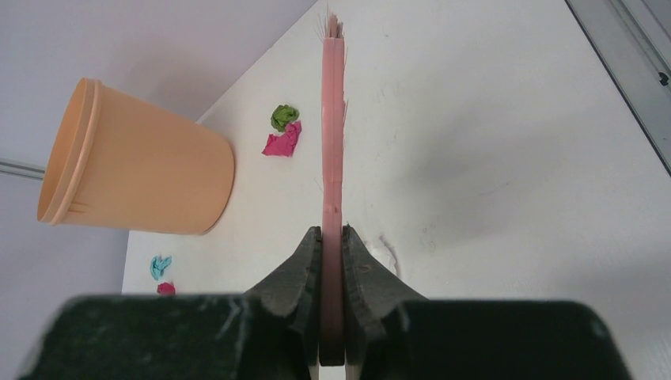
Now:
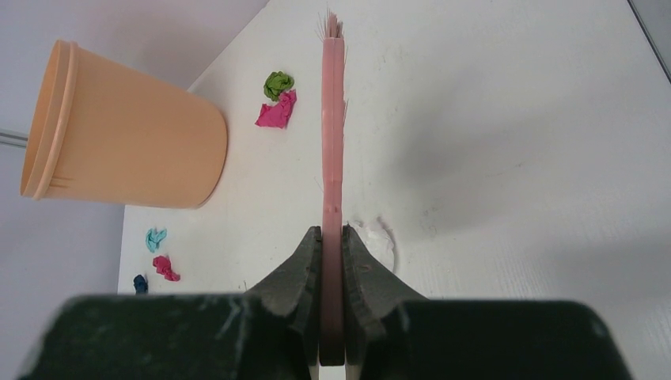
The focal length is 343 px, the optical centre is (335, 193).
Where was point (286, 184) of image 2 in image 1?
[291, 208]
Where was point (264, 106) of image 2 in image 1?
[271, 136]
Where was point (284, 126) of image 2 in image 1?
[290, 154]
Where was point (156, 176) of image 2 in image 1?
[167, 203]
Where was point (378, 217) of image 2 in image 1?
[380, 235]
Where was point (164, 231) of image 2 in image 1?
[169, 258]
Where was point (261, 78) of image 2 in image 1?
[268, 111]
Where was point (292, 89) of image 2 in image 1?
[297, 121]
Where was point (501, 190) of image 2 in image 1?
[493, 206]
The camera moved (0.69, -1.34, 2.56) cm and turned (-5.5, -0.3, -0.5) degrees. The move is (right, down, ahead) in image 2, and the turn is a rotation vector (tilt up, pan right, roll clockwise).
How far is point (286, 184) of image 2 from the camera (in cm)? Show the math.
Same point in image 1: (291, 208)
Lens distortion: small
Without the rotation = (291, 208) rotated by (5.5, 0.3, 0.5) degrees = (293, 175)
Shift in y = 175 - 184 = -9 px, too small to triangulate
Depth ≈ 46.9 cm
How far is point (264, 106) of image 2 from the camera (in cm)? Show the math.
Same point in image 1: (271, 136)
Lens distortion: small
Without the rotation = (271, 136) rotated by (5.5, 0.3, 0.5) degrees = (272, 101)
Shift in x = 272 - 264 = 8 px, too small to triangulate
Depth ≈ 51.9 cm
